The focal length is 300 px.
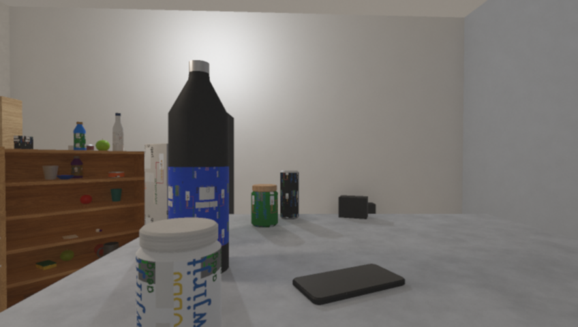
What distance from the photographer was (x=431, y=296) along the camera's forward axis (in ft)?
1.176

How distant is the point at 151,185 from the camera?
54.6 cm

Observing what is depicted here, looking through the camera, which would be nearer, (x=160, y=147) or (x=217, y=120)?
(x=217, y=120)

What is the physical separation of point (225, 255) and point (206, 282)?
21.4 cm

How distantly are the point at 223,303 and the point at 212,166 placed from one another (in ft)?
0.580

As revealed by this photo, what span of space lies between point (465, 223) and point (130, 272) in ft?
2.528

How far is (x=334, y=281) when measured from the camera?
0.382 m

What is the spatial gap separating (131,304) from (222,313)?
109 millimetres

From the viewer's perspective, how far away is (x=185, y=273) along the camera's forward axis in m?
0.219

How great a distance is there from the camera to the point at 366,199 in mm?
815

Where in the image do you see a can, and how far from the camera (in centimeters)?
(289, 194), 80.7 centimeters

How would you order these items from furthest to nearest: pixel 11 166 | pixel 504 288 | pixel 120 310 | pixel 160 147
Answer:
pixel 11 166 > pixel 160 147 > pixel 504 288 > pixel 120 310

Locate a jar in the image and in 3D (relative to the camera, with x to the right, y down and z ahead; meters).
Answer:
(178,274), at (-0.081, 0.081, 0.217)

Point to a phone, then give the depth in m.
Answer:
(346, 283), 0.375 m

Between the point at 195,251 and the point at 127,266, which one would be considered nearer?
the point at 195,251

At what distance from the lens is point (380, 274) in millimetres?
404

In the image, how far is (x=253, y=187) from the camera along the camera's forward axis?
726 mm

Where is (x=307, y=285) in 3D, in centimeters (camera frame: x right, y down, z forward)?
(2.3, 15.3, 36.9)

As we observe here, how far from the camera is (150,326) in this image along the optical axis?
21.8 centimetres

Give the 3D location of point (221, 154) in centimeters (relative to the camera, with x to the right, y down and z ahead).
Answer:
(-9.8, -1.2, 42.6)

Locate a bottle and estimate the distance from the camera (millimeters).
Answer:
[200, 154], 406 millimeters
